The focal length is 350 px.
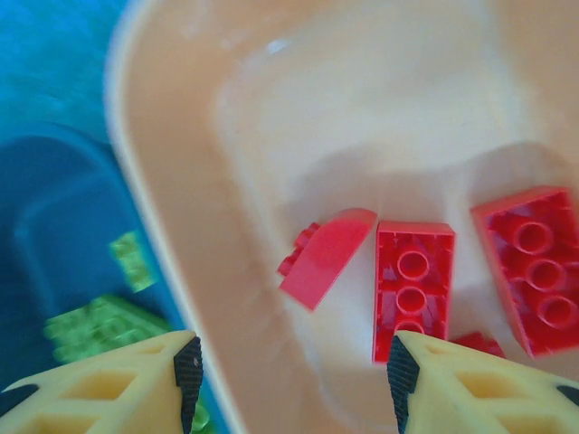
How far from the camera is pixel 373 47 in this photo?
0.519ft

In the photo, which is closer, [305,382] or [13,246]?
[305,382]

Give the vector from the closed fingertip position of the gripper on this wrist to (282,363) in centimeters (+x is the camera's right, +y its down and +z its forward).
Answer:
(-0.5, 3.8, 7.8)

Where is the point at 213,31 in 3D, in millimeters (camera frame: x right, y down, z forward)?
(-31, -72, 138)

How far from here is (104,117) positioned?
207 millimetres

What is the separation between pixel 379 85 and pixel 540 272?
0.340 feet

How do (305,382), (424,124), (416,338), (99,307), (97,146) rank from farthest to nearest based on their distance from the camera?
(99,307), (305,382), (424,124), (97,146), (416,338)

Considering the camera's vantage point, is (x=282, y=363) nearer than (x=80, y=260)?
Yes

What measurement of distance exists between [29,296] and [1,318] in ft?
0.06

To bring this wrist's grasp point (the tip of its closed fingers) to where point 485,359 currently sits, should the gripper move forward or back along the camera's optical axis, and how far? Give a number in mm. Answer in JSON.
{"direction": "back", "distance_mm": 21}

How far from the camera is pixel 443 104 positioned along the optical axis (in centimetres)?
15.5

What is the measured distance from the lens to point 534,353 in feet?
0.48

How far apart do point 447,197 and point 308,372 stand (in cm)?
11.4

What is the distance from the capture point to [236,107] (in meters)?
0.18

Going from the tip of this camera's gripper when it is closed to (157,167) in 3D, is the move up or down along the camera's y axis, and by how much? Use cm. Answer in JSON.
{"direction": "up", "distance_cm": 5.3}

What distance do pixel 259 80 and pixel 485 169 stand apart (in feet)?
0.37

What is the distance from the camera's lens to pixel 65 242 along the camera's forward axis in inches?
8.88

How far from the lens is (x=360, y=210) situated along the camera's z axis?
16.8 cm

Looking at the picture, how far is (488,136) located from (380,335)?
10.1 centimetres

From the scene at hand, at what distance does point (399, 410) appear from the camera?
0.282ft

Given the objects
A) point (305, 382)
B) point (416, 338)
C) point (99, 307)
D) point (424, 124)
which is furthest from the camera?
point (99, 307)

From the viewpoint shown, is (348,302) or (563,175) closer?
(563,175)

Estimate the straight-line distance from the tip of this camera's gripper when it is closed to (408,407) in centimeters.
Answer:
3.1

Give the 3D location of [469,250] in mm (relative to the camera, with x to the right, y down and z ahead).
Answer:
(82, 17, 163)

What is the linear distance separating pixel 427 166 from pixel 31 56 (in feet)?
0.79

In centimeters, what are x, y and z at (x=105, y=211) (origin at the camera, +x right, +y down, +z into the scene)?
(-11.4, -0.2, 21.3)

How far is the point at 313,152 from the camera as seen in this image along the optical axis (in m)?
0.17
